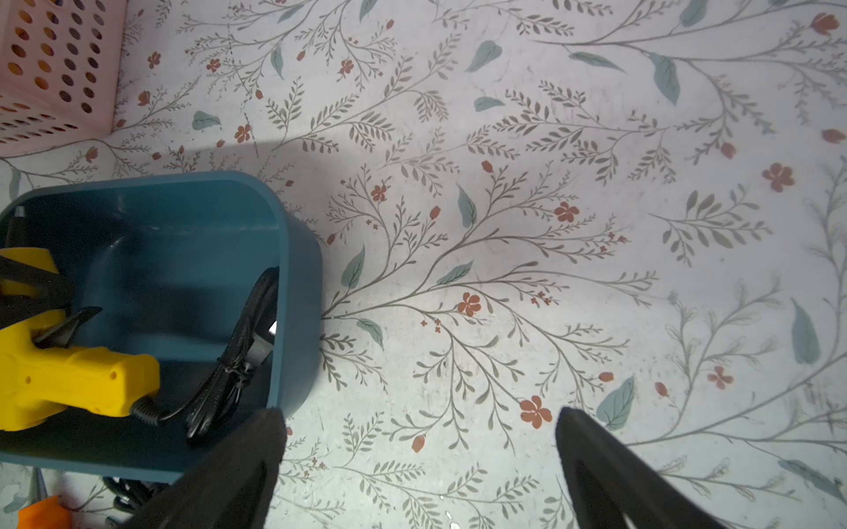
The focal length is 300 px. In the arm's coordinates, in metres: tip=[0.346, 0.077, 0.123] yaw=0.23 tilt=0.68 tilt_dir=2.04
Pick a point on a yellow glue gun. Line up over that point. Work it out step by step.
Yellow glue gun: pixel (78, 374)
Where the gripper would land: (452, 370)
Error right in the picture ≈ -0.235 m
Error up in the picture ≈ -0.003 m
Picture right, in the arm's axes = (cos(yaw), sin(yaw)) = (cos(0.23), sin(0.23)) = (0.974, 0.228)
Picture up, in the arm's axes = (-sin(yaw), cos(yaw)) = (-0.228, 0.974)
Move = error right × picture right + error up × picture up = -0.235 × (0.974, 0.228) + (-0.003) × (-0.228, 0.974) = (-0.228, -0.057) m
Target = tip + move = (0.346, 0.077) + (-0.228, -0.057) = (0.118, 0.020) m
Length of the move = √((-0.228)² + (-0.057)²) = 0.235 m
Lined up already (within 0.02 m)? 0.235 ≥ 0.02, so no
